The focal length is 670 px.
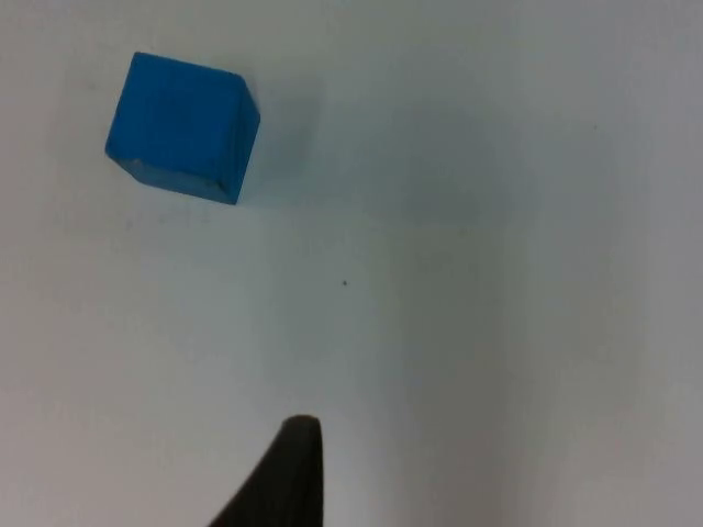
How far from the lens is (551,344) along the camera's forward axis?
1.070 ft

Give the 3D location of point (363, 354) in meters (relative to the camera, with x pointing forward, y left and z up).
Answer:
(0.328, -0.006, -0.035)

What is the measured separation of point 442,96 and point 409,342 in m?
0.128

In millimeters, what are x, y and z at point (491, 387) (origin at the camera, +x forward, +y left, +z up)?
(324, -68, -51)

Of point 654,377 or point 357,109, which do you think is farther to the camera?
point 357,109

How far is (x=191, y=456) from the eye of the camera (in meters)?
0.324

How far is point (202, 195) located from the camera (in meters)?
0.335

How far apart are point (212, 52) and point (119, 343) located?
6.21 inches

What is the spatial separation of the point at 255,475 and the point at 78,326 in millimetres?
269

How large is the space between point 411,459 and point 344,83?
19.2cm

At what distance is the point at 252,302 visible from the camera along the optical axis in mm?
334

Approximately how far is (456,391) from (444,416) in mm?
13

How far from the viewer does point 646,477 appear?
316 mm

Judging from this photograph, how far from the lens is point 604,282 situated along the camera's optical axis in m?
0.329

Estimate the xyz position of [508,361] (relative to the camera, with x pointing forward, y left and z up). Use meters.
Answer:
(0.326, -0.077, -0.038)

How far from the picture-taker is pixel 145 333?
0.333 m

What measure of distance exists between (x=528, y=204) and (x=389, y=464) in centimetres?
14.6

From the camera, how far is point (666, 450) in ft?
1.041

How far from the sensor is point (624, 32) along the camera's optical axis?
0.347 metres

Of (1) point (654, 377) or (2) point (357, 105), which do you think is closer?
(1) point (654, 377)
